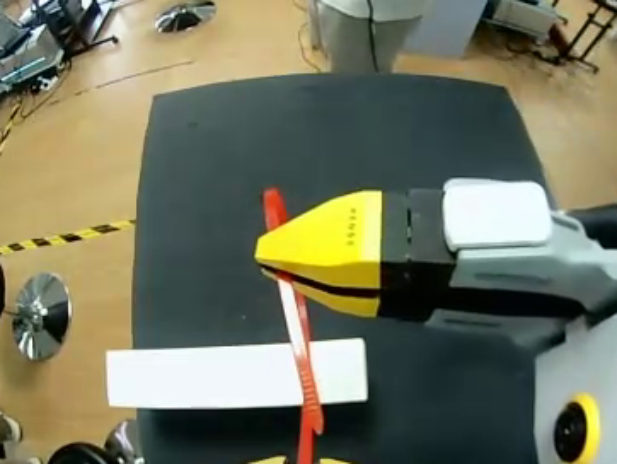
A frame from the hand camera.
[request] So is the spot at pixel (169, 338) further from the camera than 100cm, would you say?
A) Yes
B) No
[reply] B)
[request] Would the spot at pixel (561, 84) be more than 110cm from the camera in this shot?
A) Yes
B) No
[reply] A)
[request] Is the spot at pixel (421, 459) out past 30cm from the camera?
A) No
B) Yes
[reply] B)
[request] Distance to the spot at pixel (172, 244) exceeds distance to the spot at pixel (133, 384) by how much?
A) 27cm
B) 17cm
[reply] B)
